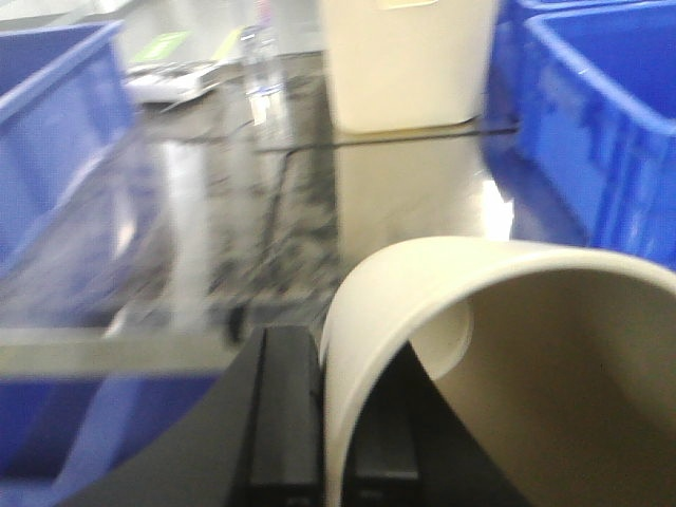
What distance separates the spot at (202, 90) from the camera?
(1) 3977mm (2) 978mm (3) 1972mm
2
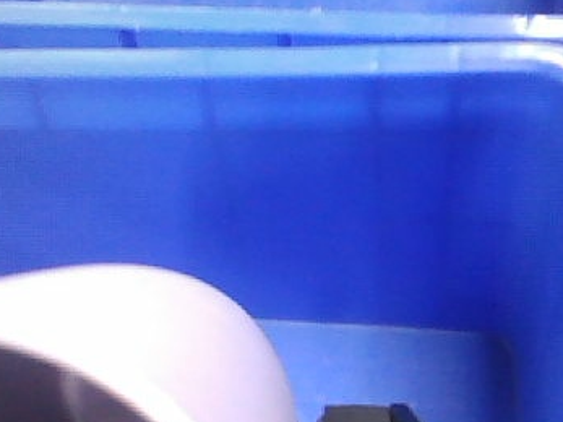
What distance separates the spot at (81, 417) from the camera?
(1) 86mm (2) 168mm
2
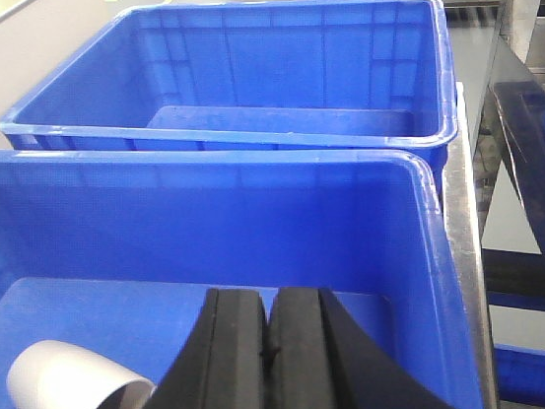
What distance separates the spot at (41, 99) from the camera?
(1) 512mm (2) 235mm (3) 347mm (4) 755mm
1
